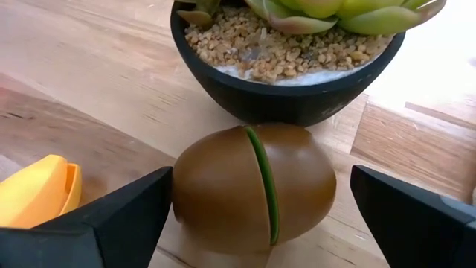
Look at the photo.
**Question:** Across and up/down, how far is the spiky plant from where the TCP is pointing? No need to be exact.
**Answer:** 5 mm to the right and 49 mm up, roughly.

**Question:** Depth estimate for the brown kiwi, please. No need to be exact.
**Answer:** Around 79 mm.

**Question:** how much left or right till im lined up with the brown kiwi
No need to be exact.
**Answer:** About 7 mm to the left.

